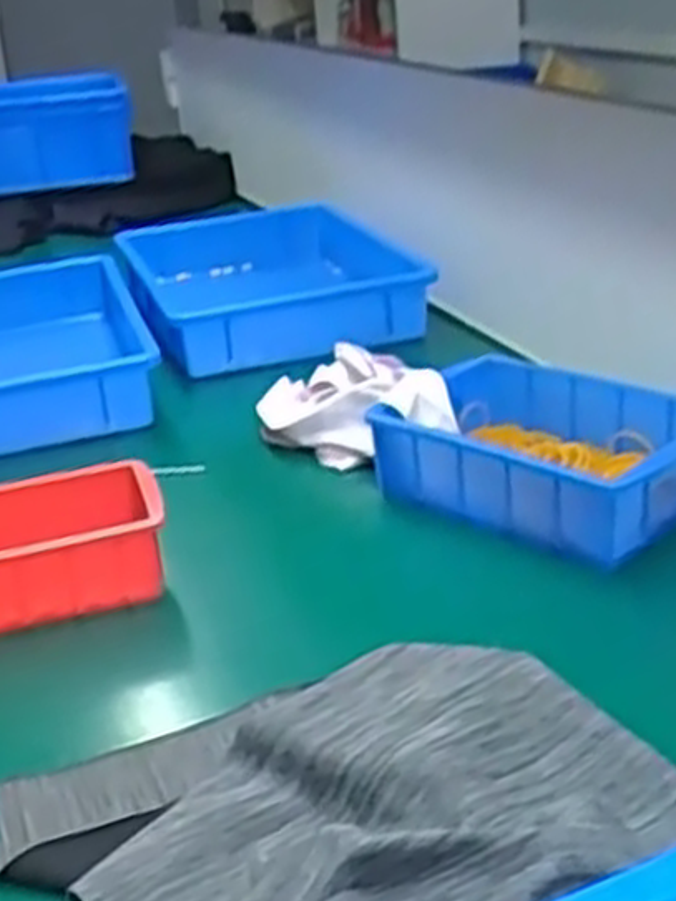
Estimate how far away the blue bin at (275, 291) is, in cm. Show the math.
Edges: (141, 313), (429, 264)
Real size ≈ 29.4 cm
Size in pixels = sqrt((429 - 141)^2 + (313 - 264)^2) = 292 px
Focal length ≈ 1240 px
Depth = focal length * real size / size in pixels = 1240 * 29.4 / 292 = 124.8 cm
